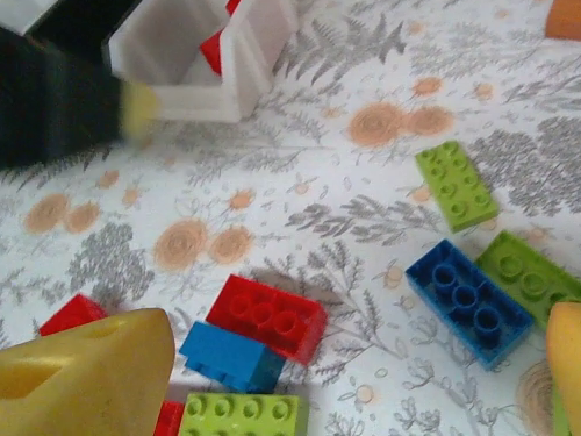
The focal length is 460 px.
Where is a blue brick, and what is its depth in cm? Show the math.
Position in the image: (483, 316)
Endpoints: (427, 254), (513, 348)
Apparent span = √((513 - 427)² + (348 - 254)²) = 127 px
Physical span ≈ 6.5 cm
Distance = focal length × physical span / apparent span = 460 × 6.5 / 127 = 23.5 cm
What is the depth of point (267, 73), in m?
0.411
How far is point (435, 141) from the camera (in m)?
0.338
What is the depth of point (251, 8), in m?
0.371
